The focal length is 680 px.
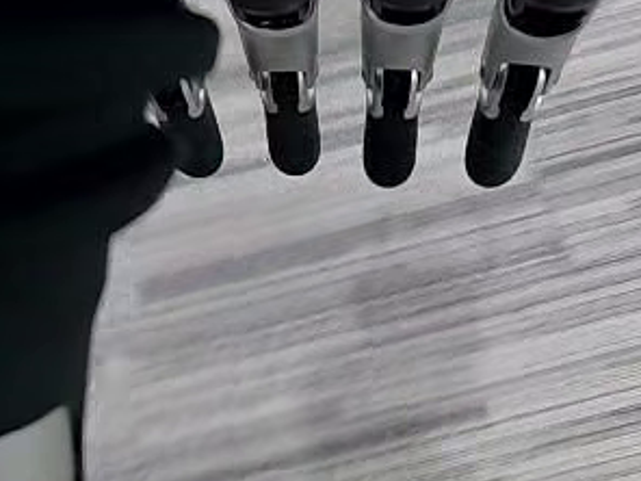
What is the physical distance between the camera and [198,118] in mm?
156

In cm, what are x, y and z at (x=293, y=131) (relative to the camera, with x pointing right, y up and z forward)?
(-0.7, 2.8, 18.5)

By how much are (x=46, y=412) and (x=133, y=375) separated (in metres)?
0.624

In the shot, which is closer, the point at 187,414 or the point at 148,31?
the point at 148,31

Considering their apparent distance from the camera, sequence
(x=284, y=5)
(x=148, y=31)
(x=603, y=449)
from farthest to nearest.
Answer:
(x=603, y=449) > (x=284, y=5) > (x=148, y=31)

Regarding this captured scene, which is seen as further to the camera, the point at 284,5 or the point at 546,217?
the point at 546,217

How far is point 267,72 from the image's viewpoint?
0.161 metres

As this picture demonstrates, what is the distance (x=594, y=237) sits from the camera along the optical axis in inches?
27.48

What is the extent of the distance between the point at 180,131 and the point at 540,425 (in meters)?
0.552

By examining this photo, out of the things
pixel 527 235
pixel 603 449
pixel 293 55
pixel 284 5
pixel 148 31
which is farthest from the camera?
pixel 527 235

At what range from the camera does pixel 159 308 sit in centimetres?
69.3

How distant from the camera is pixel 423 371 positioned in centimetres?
64.5

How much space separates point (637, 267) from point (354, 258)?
28.6 cm

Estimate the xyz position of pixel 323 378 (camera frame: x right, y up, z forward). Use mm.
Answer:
(3, -134, 650)

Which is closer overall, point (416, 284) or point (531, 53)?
point (531, 53)

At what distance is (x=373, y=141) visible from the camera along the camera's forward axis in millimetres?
194

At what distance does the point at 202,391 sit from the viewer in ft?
2.145

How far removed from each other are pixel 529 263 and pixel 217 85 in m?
0.397

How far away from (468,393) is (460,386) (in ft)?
0.033

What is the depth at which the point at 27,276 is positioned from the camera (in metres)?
0.065

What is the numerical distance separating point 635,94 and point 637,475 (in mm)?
415

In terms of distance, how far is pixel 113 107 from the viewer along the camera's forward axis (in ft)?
0.211

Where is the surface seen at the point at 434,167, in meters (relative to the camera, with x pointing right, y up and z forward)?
(0.122, 0.076, 0.742)
